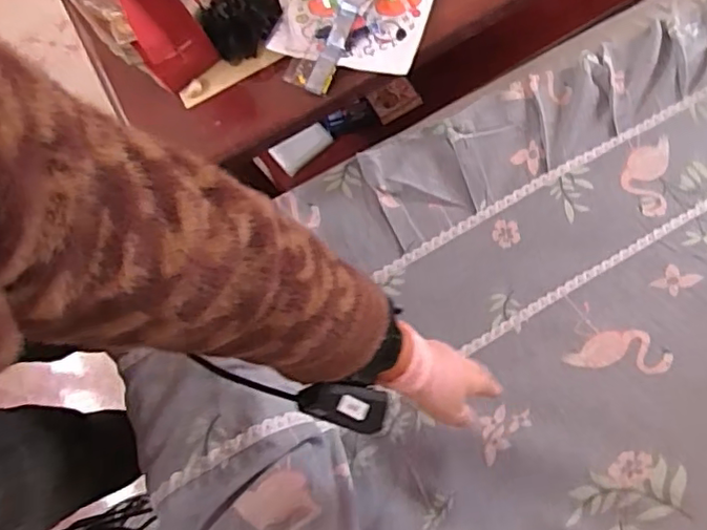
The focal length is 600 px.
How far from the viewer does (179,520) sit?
0.678 metres

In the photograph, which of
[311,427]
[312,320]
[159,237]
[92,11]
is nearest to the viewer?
[159,237]

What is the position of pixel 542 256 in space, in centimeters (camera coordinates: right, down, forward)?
(26.8, -1.2, 82.7)

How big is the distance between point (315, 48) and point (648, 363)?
56.7 centimetres

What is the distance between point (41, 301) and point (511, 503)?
0.521 m

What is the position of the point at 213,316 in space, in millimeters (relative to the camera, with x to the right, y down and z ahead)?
(-75, 27, 368)

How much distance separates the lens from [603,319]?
740 millimetres

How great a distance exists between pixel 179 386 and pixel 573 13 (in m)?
0.914

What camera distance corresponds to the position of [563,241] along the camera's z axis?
2.709ft

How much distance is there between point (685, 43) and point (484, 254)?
467mm

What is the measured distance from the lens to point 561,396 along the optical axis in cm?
68.2

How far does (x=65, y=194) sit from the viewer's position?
0.812 feet

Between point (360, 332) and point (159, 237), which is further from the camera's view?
point (360, 332)

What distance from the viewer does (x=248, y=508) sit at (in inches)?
25.65

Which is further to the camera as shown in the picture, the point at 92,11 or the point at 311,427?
the point at 92,11

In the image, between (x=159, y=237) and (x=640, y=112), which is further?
(x=640, y=112)

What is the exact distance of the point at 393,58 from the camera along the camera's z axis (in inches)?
30.28

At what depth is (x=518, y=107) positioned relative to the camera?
0.868m

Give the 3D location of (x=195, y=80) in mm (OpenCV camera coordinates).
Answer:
(-204, -249, 832)

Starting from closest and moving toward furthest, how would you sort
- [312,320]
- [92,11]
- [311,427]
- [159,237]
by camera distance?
[159,237] < [312,320] < [311,427] < [92,11]

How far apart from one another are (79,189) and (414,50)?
1.983ft

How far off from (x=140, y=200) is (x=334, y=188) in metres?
0.621

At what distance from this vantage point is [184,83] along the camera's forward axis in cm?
82.1
